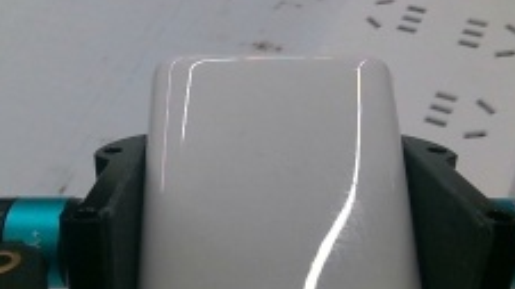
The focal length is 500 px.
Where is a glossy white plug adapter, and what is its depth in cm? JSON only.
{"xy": [276, 230], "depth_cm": 8.7}
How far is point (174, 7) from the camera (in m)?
0.289
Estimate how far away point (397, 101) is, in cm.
19.1
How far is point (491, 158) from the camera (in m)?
0.172
